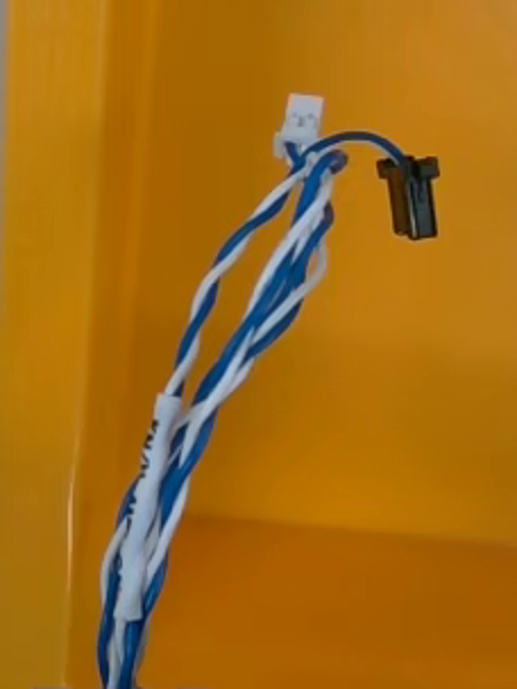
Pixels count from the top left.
Which object has the greater depth, point (46, 288) or point (193, 551)? Use a full sentence. Answer: Out of point (46, 288) and point (193, 551), the one further from the camera is point (193, 551).
what depth is point (470, 658) at
A rough figure will do. Use a full sentence. Answer: The distance between the lens and point (470, 658) is 21 cm.
Pick the farther one: point (243, 470) or point (291, 71). Use a full sentence. Answer: From the camera's viewpoint, the farther of point (243, 470) and point (291, 71) is point (243, 470).
Which object lies further away from the lens, point (26, 180) or point (128, 395)? Use a full sentence. Answer: Of point (26, 180) and point (128, 395), the one with the larger depth is point (128, 395).
What distance is there between point (26, 180) and point (243, 470)? A rough figure will do. Tell me briefly. Answer: Straight-line distance, point (26, 180) to point (243, 470): 12 cm.
Between point (193, 551) and point (470, 658), what's the distance? A rough figure will do. Use a full sentence. Answer: Measured point to point, point (193, 551) and point (470, 658) are 7 cm apart.
So how far is point (291, 71) from point (46, 288)? A rough figure will do. Use a full sentence. Answer: Between point (291, 71) and point (46, 288), the distance is 8 cm.
